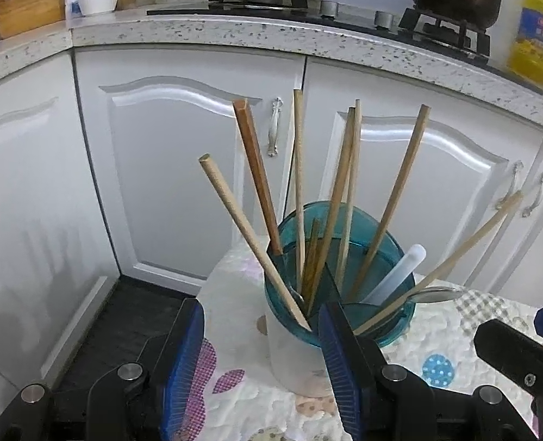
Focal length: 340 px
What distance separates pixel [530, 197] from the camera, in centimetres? It's 49.9 centimetres away.
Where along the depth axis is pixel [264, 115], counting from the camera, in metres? Looks like 0.531 metres.
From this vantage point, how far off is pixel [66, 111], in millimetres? The depth is 544 millimetres.
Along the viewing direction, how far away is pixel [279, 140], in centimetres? Around 55.4 centimetres.
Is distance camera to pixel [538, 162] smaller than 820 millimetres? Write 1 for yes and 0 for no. 1
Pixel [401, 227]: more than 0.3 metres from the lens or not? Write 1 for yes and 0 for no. 1
